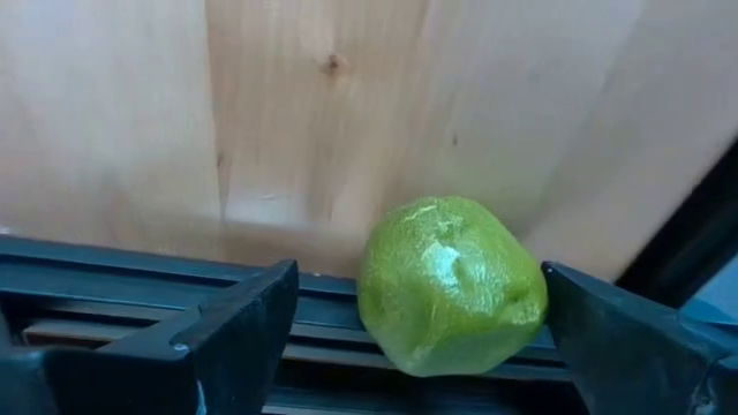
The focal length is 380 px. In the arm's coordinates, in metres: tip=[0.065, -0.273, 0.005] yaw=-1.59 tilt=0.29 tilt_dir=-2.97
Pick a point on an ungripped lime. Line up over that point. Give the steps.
Ungripped lime: pixel (453, 286)
Going straight down, the gripper lands at: (406, 276)
Gap right in the picture ~ 0.009 m
Gap up in the picture ~ 0.013 m (as if seen from straight overhead; perspective puts the point's pixel below the landing spot)
Picture right, in the arm's axes = (cos(yaw), sin(yaw)) = (cos(-1.59), sin(-1.59)) = (-0.019, -1.000)
Picture up, in the arm's axes = (-sin(yaw), cos(yaw)) = (1.000, -0.019)
Move = gap right * picture right + gap up * picture up = 0.009 * (-0.019, -1.000) + 0.013 * (1.000, -0.019) = (0.013, -0.009) m
New position = tip + move = (0.065, -0.273) + (0.013, -0.009) = (0.078, -0.282) m
Distance to move = sqrt(0.013**2 + (-0.009)**2) = 0.016 m
Lined up before moving (within 0.02 m)? 0.016 < 0.02, so yes
